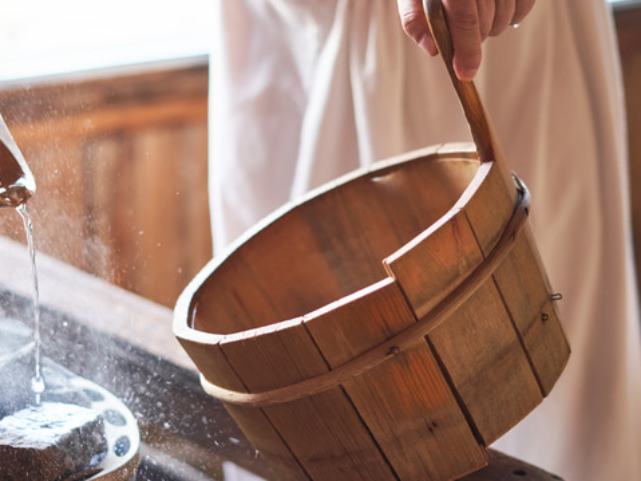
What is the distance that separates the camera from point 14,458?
0.77 meters

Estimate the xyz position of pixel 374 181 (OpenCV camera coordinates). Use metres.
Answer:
(0.05, -0.05, 0.93)

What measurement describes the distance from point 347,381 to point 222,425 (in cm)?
36

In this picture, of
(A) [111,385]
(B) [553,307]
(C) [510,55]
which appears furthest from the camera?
(C) [510,55]

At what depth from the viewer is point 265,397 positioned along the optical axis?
0.73m

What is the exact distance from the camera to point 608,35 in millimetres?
1501

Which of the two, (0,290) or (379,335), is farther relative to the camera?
(0,290)

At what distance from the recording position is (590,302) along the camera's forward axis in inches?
59.2

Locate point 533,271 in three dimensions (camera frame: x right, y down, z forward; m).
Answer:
(0.17, 0.02, 0.80)

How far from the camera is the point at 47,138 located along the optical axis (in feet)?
3.93

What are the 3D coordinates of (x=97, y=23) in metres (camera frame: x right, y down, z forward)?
(-0.54, -0.53, 2.38)

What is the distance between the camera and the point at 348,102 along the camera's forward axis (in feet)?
4.79

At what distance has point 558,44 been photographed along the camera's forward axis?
58.0 inches

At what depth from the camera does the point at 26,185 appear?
0.96 metres

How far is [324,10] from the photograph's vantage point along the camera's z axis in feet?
4.76

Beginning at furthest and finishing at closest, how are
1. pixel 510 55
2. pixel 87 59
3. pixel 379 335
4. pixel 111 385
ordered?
pixel 87 59, pixel 510 55, pixel 111 385, pixel 379 335

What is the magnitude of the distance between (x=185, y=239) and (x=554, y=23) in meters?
1.08

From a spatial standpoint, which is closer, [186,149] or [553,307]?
[553,307]

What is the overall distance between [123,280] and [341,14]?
0.49 meters

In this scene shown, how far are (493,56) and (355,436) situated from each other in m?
0.84

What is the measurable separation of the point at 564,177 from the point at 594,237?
10 centimetres

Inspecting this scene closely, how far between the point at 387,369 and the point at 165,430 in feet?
1.23

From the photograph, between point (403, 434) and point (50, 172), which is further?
point (50, 172)
